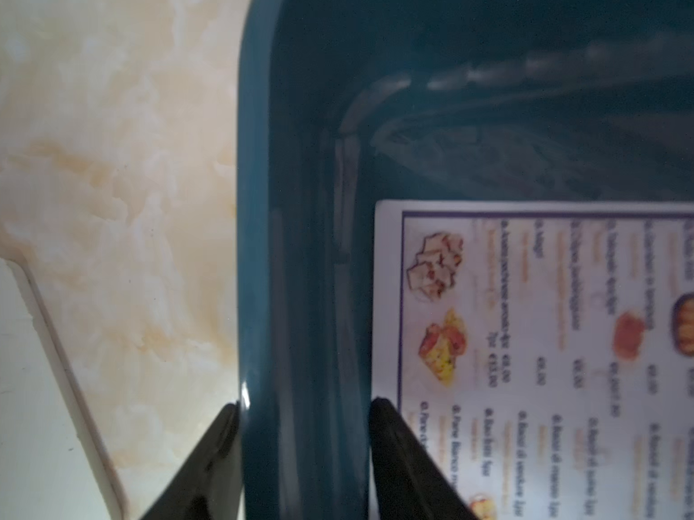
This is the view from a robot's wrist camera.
Question: Quick check: how far is the menu at column 586, row 338 from the spot at column 626, row 355?
Answer: 1.4 centimeters

Question: Does the gap between the lens and the menu at column 586, row 338 exceed 7 centimeters?
A. No
B. Yes
Answer: B. Yes

Question: does the spot at column 626, row 355 exceed 6 centimeters in distance from the camera
A. Yes
B. No
Answer: A. Yes

Question: What distance separates the spot at column 216, row 94 from the camera?
A. 8.4 centimeters
B. 5.1 centimeters
C. 13.7 centimeters
Answer: C. 13.7 centimeters

Question: Depth to the spot at column 108, row 276, please.
A. 13.6 centimeters
B. 8.0 centimeters
Answer: A. 13.6 centimeters

Question: i need the depth for the spot at column 39, row 445
A. 13.1 centimeters
B. 25.7 centimeters
Answer: A. 13.1 centimeters

Question: How far is the spot at column 105, row 19 from the spot at column 108, row 276?
A. 12.6 centimeters
B. 1.5 centimeters
C. 6.2 centimeters
D. 3.0 centimeters
Answer: A. 12.6 centimeters

Question: Between the spot at column 216, row 94 and the spot at column 112, row 404, how far is it?
A. 9.2 centimeters
B. 15.1 centimeters
Answer: B. 15.1 centimeters

